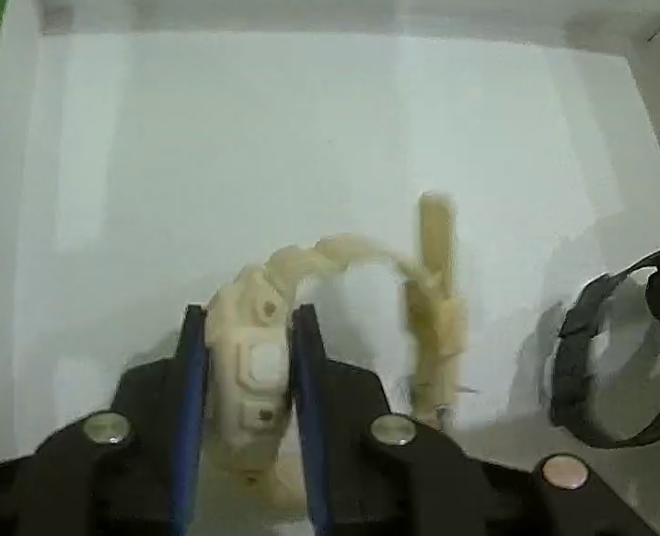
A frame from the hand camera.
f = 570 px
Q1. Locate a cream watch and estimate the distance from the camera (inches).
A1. (252,377), 3.9 in

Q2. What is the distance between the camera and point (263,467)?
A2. 4.1 in

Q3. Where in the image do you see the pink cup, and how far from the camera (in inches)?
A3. The camera can't see the pink cup from here.

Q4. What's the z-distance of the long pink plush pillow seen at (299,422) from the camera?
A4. There isn't a long pink plush pillow in this view.

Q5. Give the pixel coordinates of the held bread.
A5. I can't find the held bread in this picture.

